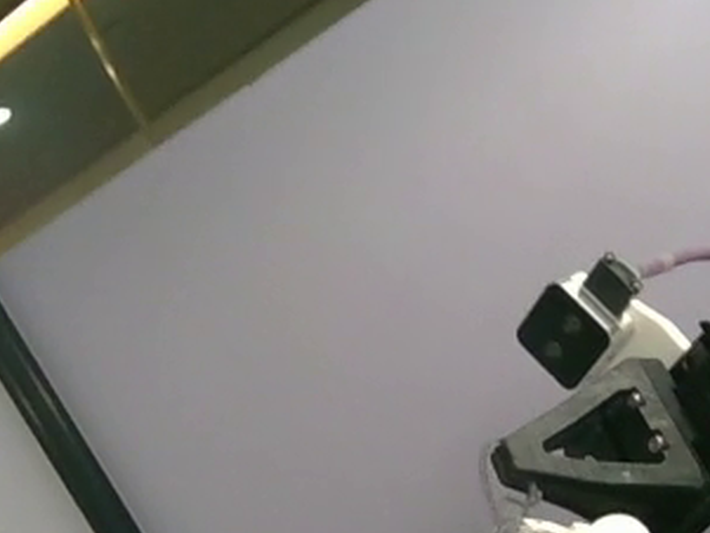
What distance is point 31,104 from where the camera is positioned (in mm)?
3117

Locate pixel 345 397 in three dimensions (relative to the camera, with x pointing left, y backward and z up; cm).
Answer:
(0.8, -89.6, -12.7)

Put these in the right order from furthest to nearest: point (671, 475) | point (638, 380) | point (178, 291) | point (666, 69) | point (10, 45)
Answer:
point (10, 45)
point (178, 291)
point (666, 69)
point (638, 380)
point (671, 475)

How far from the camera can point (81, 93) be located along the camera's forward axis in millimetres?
3053

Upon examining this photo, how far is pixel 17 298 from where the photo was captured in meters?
1.026

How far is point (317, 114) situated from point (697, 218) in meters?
0.350

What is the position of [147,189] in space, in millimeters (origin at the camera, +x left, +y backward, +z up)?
(198, -943, 72)

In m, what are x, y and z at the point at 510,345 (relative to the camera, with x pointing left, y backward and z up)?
(-0.141, -0.824, -0.071)

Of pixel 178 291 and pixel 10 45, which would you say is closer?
pixel 178 291

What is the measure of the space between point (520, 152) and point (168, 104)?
7.995ft

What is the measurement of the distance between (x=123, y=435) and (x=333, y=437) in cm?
24.4

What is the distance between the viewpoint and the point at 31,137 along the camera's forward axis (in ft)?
10.291

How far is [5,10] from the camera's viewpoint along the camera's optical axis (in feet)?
9.975

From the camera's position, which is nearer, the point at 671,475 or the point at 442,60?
the point at 671,475

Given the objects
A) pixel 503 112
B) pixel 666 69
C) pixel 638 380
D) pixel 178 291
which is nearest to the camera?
pixel 638 380

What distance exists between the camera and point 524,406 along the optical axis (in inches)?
32.56

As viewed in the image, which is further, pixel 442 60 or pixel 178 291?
pixel 178 291

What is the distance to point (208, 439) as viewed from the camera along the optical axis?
3.172ft

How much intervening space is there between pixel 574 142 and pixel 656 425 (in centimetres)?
45.7

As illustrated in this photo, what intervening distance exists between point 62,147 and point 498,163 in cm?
253.8

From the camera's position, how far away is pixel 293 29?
2907 mm

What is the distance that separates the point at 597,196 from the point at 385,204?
192mm

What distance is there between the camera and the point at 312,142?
871 mm
